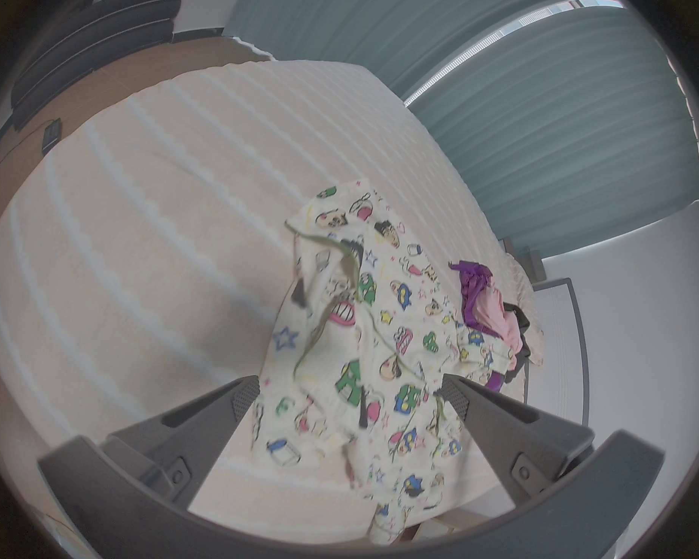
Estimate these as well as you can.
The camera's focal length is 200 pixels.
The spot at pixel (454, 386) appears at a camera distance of 7.9 cm.
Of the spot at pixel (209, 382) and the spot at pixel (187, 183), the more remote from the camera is the spot at pixel (187, 183).
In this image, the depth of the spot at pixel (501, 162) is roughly 100.2 cm.
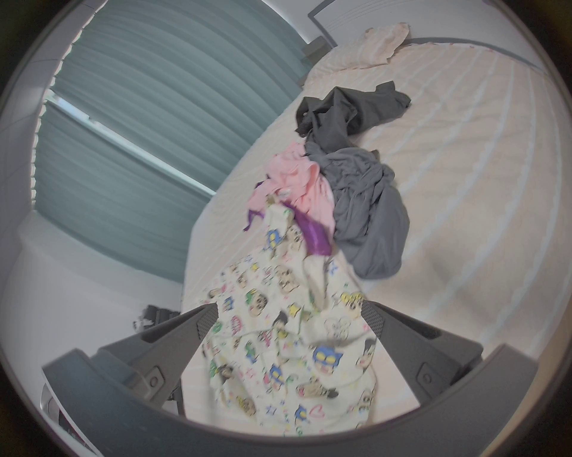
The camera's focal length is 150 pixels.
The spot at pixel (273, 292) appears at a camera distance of 31.7 cm.
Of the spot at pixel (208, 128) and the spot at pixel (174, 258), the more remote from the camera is the spot at pixel (174, 258).
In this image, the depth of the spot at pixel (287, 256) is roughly 28.0 cm.
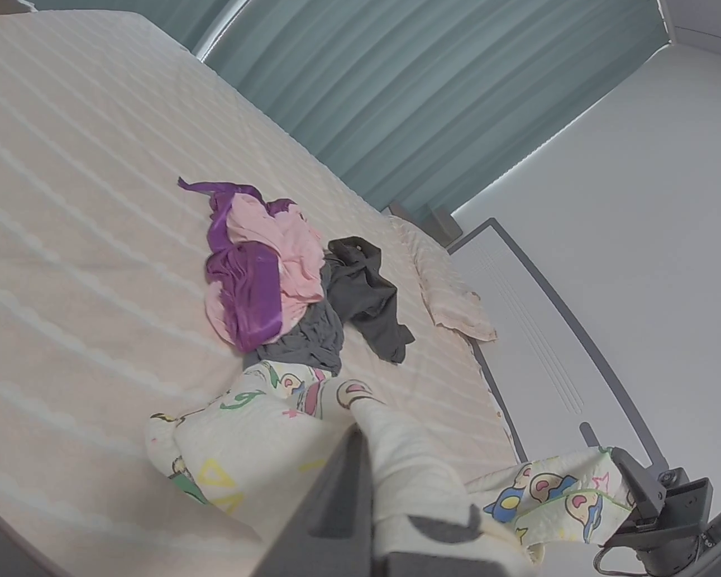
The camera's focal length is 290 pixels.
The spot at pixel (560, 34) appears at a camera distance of 106.7 cm.
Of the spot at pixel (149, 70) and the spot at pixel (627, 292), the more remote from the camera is the spot at pixel (627, 292).
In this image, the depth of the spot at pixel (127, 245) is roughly 32.8 cm.
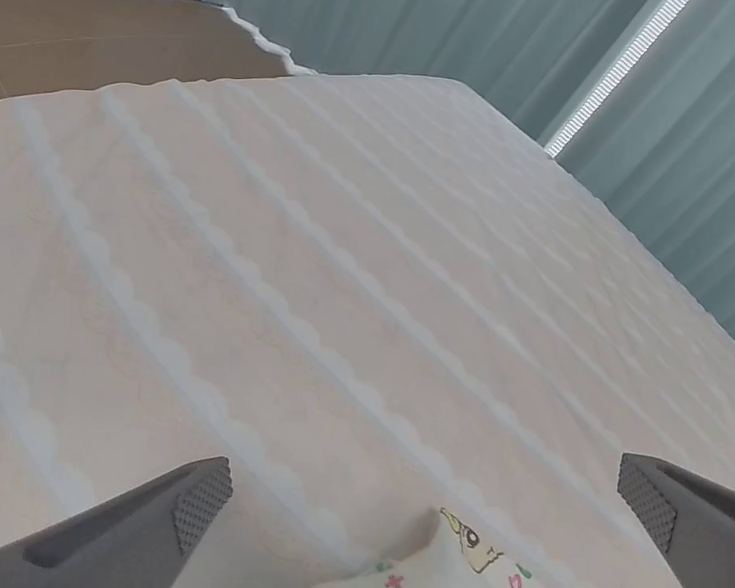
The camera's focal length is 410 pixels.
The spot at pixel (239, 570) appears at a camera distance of 16.1 cm.
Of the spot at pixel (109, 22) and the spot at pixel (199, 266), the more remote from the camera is the spot at pixel (109, 22).
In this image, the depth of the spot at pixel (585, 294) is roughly 48.6 cm.
